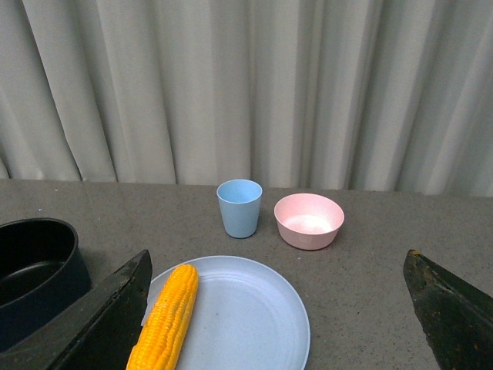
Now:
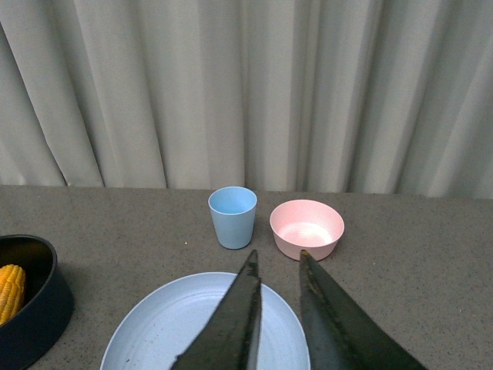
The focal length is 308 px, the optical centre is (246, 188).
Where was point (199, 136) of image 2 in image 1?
[208, 134]
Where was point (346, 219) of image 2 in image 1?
[346, 213]
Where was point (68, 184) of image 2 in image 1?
[84, 179]
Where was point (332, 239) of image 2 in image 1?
[332, 228]
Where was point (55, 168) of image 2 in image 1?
[71, 163]
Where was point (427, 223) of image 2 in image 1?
[425, 218]
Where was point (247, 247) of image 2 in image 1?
[252, 237]
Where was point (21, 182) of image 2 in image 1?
[40, 176]
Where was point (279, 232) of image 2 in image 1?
[283, 222]
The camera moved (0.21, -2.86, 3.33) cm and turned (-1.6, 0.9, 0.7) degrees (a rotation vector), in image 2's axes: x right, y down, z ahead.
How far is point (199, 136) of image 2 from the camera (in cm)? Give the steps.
In image 1: (208, 134)
Lens distortion: small
With the camera's turn undone = (208, 134) rotated by (1.6, -0.9, -0.7) degrees = (202, 125)
Shift in y = 125 - 136 = -11 px
Pixels from centre = 125 - 188 = -63 px
Depth = (focal length × move down - pixels from centre × move ahead) / shift = (308 × (-2.86) - (-63) × 3.33) / (-11) = (-880.88 - (-209.79)) / (-11) = -671.09 / (-11) = 61.0 cm
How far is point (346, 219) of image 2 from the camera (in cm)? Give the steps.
In image 1: (346, 213)
Lens distortion: small
With the camera's turn undone = (346, 213) rotated by (1.6, -0.9, -0.7) degrees = (341, 203)
Shift in y = 203 - 219 = -16 px
Pixels from centre = 203 - 188 = 15 px
Depth = (focal length × move down - pixels from centre × move ahead) / shift = (308 × (-2.86) - 15 × 3.33) / (-16) = (-880.88 - 49.95) / (-16) = -930.83 / (-16) = 58.2 cm
